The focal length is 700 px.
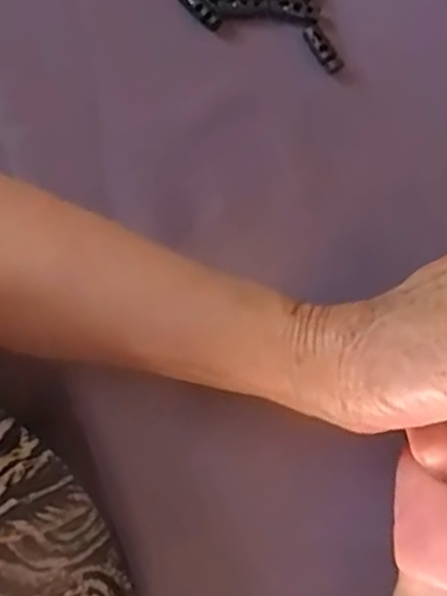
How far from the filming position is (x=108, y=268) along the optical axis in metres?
0.27

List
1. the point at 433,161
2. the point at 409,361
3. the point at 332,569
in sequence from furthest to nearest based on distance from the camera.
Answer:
the point at 433,161
the point at 332,569
the point at 409,361

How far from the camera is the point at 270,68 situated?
1.104 feet

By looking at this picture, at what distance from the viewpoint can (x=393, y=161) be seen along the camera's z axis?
0.33m

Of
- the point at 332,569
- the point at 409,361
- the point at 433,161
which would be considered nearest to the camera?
the point at 409,361

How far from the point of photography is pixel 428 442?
0.26 metres

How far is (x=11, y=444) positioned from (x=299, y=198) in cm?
18.4

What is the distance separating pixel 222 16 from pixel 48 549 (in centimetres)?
26.1

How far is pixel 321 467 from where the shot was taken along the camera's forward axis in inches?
11.95

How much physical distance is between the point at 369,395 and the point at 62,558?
16.2 centimetres

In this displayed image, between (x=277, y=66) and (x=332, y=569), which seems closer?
(x=332, y=569)

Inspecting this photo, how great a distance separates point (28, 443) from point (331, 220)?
0.18 metres

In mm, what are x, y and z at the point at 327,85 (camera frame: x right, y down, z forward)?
(50, -103, 337)

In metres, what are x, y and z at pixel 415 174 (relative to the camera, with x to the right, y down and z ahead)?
(0.090, -0.058, 0.328)

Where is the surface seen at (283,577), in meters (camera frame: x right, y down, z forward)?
(0.025, 0.115, 0.291)

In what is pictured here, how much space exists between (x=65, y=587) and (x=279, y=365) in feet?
0.47

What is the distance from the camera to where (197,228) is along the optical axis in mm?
330

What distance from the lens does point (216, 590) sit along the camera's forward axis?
0.30m

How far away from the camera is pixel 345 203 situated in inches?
12.98

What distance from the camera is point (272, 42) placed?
34.0 cm

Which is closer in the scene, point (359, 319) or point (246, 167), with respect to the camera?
point (359, 319)

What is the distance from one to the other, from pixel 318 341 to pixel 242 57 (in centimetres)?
16.2

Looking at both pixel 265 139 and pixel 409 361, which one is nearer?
pixel 409 361
